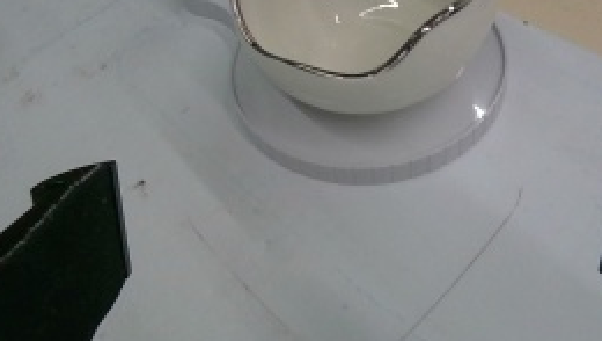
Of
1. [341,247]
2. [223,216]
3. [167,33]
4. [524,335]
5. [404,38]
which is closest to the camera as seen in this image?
[524,335]

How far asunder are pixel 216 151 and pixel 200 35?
10.8 cm

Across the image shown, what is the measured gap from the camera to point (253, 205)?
274 mm

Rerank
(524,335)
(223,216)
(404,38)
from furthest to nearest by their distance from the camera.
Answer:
(404,38) → (223,216) → (524,335)

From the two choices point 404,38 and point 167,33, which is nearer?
point 404,38

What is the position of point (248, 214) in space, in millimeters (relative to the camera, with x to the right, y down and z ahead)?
(-28, 23, 271)

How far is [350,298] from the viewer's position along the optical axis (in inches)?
9.33

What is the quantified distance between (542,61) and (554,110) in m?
0.039

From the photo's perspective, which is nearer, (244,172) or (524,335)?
(524,335)

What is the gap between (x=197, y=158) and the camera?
0.978 feet

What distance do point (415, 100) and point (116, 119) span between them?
0.635ft

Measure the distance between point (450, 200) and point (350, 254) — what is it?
0.192ft

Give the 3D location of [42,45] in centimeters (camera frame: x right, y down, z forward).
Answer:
(-19.8, -9.6, 38.6)

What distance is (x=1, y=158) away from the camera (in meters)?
0.324

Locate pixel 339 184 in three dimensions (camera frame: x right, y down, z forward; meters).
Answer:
(0.021, 0.007, 0.273)

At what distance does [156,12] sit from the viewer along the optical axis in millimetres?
387

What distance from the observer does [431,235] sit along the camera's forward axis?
24.8cm

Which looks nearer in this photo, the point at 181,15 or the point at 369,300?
the point at 369,300

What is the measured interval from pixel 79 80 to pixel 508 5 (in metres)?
0.310

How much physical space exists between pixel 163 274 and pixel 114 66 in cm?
17.2

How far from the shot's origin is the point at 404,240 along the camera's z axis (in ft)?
0.818

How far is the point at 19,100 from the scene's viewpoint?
13.90 inches

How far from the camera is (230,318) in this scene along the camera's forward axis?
0.790 feet
